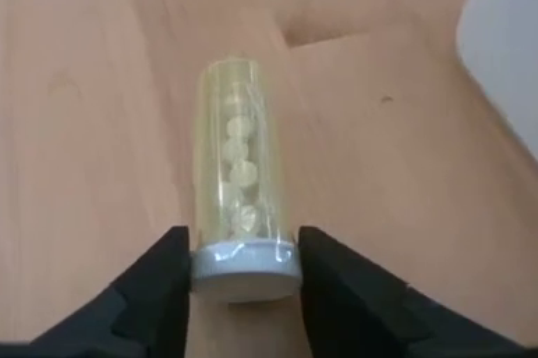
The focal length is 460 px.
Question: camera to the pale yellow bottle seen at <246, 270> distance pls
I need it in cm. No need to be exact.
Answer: About 9 cm.

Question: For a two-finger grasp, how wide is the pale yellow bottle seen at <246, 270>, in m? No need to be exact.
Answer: Around 0.02 m across.

